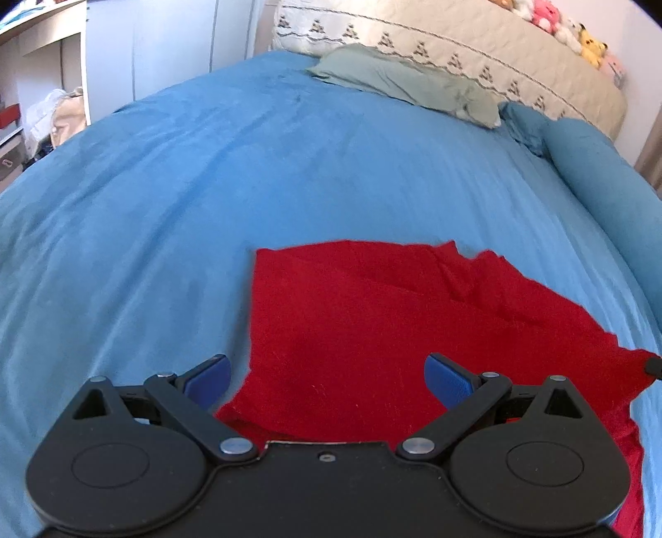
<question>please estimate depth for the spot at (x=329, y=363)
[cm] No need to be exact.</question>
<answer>Around 21cm</answer>
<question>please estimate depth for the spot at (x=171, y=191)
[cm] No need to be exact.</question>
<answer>Around 30cm</answer>
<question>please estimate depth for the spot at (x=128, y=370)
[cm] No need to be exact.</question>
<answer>Around 17cm</answer>
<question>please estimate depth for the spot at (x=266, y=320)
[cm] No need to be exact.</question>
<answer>Around 22cm</answer>
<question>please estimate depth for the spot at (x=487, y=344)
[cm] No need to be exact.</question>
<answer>Around 24cm</answer>
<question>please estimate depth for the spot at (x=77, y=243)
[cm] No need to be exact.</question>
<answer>Around 23cm</answer>
